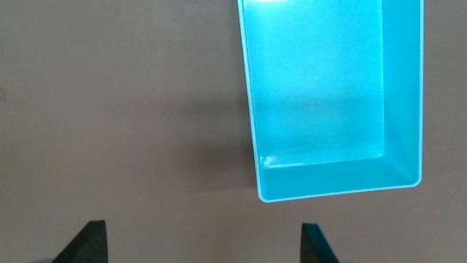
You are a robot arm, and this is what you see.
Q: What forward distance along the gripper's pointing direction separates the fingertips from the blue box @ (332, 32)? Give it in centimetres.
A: Counting only the direction the gripper points, the blue box is ahead of the jaw tips by 38.6 centimeters.
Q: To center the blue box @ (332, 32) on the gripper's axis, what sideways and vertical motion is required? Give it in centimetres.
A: To center the blue box @ (332, 32) on the tool axis, the gripper moves 18.1 centimeters right and 14.2 centimeters up.
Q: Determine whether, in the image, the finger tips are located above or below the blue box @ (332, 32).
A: The finger tips appear below the blue box @ (332, 32) in the image.
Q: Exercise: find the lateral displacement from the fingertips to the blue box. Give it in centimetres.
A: Centering the tool tip on the blue box calls for a sideways translation of 18.1 centimeters right.
